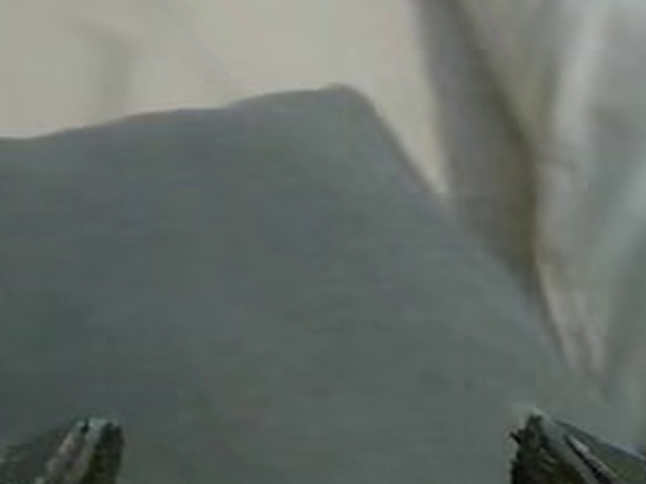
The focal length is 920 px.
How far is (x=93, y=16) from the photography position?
22.91 inches

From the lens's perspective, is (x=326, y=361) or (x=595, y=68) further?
(x=595, y=68)

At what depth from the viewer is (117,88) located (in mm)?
543

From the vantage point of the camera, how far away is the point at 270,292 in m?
0.33

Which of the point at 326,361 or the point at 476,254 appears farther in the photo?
the point at 476,254

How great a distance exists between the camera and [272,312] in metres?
0.32

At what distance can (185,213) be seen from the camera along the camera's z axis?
34.4 centimetres

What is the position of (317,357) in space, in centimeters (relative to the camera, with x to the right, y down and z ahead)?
(-0.2, 4.0, 31.0)

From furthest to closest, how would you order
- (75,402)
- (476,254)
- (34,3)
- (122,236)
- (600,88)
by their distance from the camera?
(34,3) → (600,88) → (476,254) → (122,236) → (75,402)

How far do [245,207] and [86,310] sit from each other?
0.07m

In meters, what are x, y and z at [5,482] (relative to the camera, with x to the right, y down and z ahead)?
(-0.032, 0.025, 0.088)

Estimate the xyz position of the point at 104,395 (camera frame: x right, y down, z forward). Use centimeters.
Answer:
(-7.3, 5.2, 29.5)

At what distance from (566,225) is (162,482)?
258 mm

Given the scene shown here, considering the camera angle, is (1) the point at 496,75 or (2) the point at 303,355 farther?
(1) the point at 496,75

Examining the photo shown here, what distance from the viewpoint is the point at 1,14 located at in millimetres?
562

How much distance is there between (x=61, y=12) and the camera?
578 mm

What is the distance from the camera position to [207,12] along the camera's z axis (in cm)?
61.6

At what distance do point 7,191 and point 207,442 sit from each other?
0.14 m

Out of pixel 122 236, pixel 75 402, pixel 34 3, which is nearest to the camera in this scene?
pixel 75 402

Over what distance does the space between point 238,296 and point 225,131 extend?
9.7cm

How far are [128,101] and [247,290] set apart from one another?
25.3cm

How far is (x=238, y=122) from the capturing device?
0.40m

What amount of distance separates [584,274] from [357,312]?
153 millimetres
